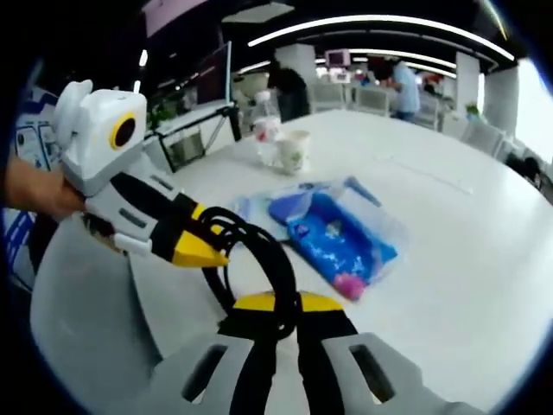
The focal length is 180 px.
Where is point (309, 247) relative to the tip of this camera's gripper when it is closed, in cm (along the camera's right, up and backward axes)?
(1.9, 1.1, -8.6)

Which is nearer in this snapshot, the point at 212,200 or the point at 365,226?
the point at 365,226

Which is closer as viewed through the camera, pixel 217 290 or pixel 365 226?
pixel 217 290

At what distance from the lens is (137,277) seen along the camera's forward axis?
0.691 feet

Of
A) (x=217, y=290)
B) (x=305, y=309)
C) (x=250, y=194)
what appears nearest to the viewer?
(x=305, y=309)

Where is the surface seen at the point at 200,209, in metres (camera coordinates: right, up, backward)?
(-0.076, 0.001, -0.153)

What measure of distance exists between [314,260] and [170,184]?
0.174 m

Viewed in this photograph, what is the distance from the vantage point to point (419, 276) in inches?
6.62

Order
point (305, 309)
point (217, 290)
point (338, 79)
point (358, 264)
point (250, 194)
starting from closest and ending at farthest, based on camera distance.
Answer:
point (305, 309) → point (217, 290) → point (358, 264) → point (250, 194) → point (338, 79)

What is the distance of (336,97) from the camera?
7.286 feet

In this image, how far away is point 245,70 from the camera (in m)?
4.057

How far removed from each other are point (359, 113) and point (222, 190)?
90.8cm

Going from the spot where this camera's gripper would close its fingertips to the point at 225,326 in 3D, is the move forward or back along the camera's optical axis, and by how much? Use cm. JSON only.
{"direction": "back", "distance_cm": 6.5}

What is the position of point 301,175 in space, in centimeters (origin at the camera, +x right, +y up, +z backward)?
(3.6, 7.2, -37.5)

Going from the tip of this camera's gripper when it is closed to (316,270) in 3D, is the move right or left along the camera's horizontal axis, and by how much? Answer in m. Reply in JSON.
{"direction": "right", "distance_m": 0.026}

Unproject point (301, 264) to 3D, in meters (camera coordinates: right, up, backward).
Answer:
(0.020, -0.065, -0.214)

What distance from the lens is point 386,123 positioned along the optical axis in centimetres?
69.7

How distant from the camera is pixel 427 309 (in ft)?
0.438

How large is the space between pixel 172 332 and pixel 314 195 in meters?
0.247

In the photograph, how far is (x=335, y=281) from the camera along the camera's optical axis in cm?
18.3

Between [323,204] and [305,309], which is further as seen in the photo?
[323,204]

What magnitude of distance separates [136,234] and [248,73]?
18.839 feet

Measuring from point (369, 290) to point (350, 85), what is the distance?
11.711ft

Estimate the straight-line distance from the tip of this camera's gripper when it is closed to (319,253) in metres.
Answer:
0.085

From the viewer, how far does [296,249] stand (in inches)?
8.96

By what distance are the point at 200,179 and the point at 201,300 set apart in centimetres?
33.3

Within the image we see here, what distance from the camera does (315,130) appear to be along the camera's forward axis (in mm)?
630
